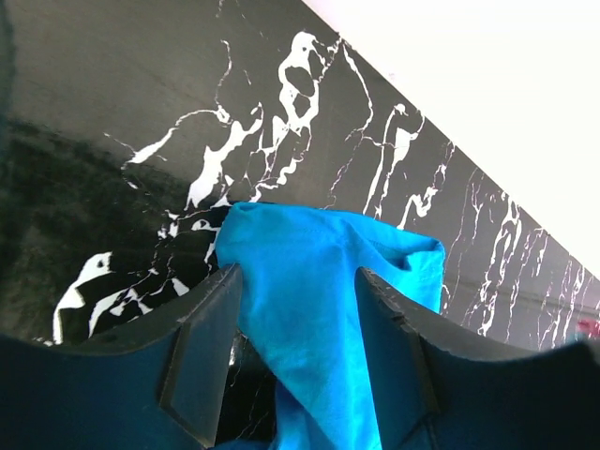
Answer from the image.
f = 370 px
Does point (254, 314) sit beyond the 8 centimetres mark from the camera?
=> yes
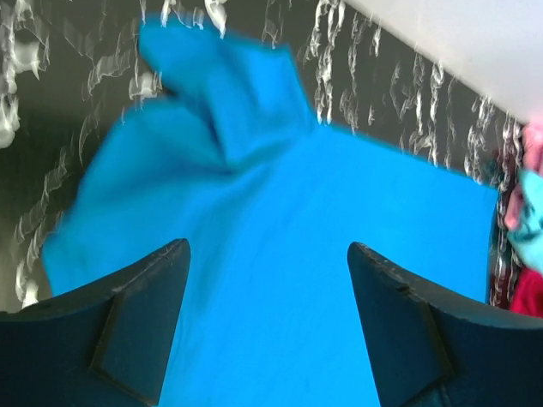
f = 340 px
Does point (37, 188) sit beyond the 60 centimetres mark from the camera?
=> no
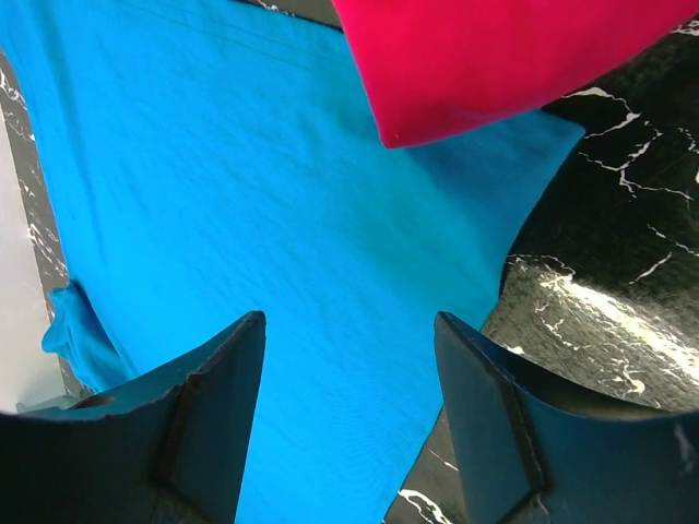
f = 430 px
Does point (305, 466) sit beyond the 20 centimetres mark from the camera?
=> yes
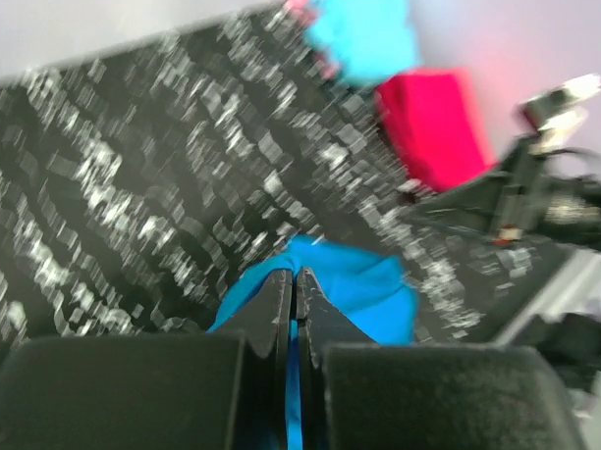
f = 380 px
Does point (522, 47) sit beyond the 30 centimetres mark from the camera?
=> yes
